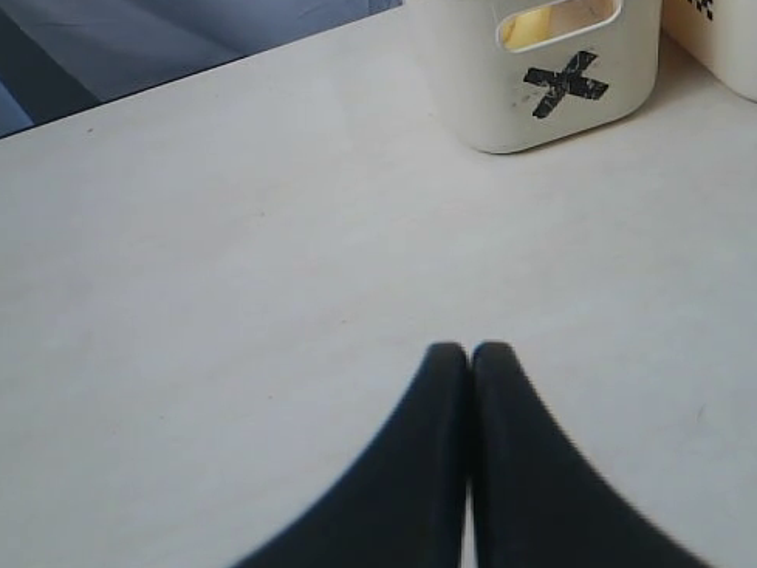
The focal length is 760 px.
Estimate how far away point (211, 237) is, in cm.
54.5
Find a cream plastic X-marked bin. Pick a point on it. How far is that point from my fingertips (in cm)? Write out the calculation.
Where the fingertips would meet: pixel (474, 395), depth ≈ 12.0 cm
Cream plastic X-marked bin: pixel (505, 99), depth ≈ 49.7 cm
Ahead = object depth - fingertip depth = 49.7 - 12.0 = 37.7 cm
Right of the fingertips ≈ 2.6 cm
Down from the fingertips ≈ -9.2 cm
Total distance = √(ahead² + right² + down²) = √(37.7² + 2.6² + (-9.2)²) = 38.9 cm
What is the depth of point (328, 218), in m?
0.534
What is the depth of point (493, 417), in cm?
9.1
